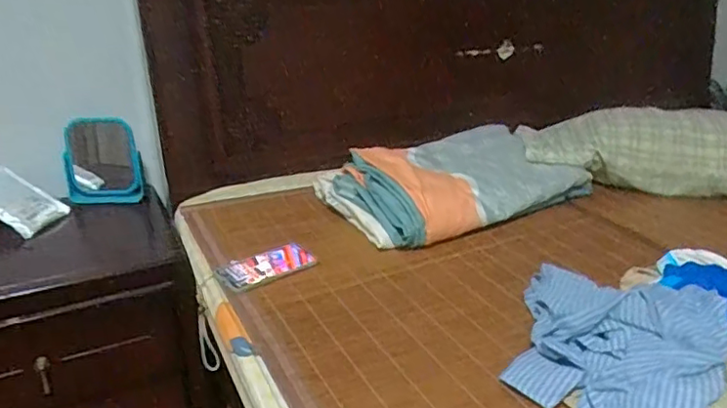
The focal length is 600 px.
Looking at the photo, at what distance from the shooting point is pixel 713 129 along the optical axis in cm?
128.2

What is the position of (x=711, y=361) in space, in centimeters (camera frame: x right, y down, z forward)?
(39.3, 17.8, 66.8)

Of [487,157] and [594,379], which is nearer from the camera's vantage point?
[594,379]

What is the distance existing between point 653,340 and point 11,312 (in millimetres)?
928

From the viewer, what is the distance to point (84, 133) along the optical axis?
1.600 metres

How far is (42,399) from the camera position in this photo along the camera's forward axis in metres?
1.017

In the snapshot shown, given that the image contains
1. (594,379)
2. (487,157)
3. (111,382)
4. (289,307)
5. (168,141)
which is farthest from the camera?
(168,141)

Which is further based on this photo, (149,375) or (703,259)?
(149,375)

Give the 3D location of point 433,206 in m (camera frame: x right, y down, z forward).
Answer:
(0.130, 0.005, 1.113)

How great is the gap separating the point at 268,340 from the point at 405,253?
32.3 cm

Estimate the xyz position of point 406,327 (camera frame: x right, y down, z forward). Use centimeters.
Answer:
(6.4, 18.1, 88.1)

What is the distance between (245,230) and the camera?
3.689 feet

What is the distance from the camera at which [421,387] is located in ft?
2.501

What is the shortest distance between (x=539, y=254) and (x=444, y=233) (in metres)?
0.174

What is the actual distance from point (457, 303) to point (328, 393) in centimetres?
28.4

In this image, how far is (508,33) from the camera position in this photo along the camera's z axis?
154.7 centimetres

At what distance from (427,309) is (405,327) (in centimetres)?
6.1

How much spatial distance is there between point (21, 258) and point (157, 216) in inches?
9.77

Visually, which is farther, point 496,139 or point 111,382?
point 496,139

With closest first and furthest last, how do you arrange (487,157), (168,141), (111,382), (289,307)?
(289,307)
(111,382)
(487,157)
(168,141)

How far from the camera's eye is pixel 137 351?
105.5cm

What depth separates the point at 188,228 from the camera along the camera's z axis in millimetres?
1149

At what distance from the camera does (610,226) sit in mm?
1176
